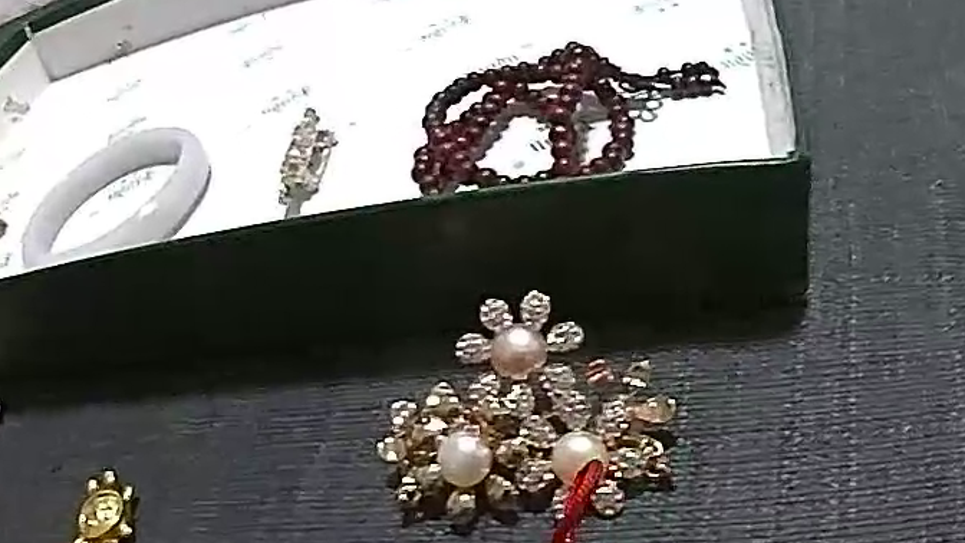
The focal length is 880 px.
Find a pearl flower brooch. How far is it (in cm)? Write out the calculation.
Location: (494, 446)
Opposite edges: (390, 416), (666, 396)
Apparent size = sqrt((666 - 390)^2 + (416 - 396)^2) = 277 px
Physical size ≈ 5.1 cm
Distance from the camera = focal length * physical size / apparent size = 880 * 5.1 / 277 = 16.2 cm
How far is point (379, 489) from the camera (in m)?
0.16
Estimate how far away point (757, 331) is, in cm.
17.0
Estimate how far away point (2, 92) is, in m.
0.32
